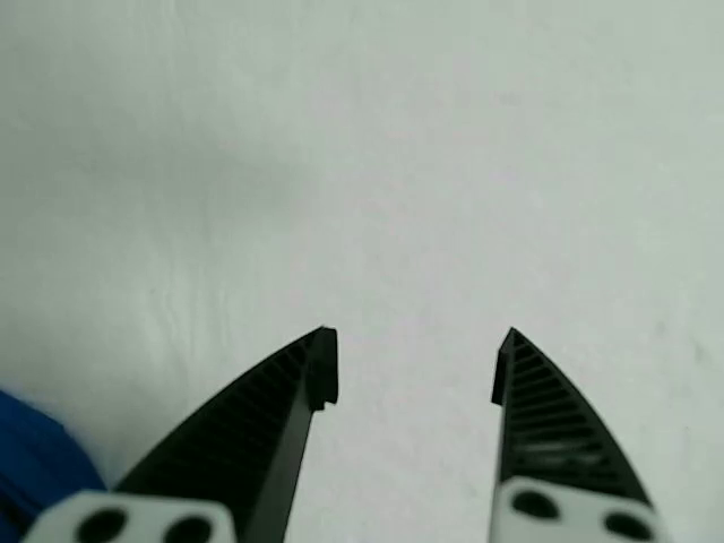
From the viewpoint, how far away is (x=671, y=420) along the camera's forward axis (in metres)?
0.219

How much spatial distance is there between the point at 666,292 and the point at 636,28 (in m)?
0.104

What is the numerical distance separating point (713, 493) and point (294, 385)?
0.219m

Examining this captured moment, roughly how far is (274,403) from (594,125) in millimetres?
167

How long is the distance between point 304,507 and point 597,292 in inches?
6.20

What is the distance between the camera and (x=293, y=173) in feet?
0.671

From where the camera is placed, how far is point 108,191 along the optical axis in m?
0.207

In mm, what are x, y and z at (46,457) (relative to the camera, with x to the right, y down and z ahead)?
(-130, 77, 211)

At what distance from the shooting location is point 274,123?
0.660 ft

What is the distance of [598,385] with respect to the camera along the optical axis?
21.7 cm

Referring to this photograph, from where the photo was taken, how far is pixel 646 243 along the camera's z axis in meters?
0.207

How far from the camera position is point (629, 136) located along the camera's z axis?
200mm

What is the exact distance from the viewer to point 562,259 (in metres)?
0.208

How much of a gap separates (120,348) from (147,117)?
9.7 cm

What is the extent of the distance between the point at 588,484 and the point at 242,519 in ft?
0.176

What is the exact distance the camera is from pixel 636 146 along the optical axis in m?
0.200

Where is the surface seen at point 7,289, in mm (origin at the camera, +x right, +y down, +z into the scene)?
(-149, 8, 215)

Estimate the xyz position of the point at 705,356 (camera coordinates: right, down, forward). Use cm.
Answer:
(14.4, 3.6, 21.4)
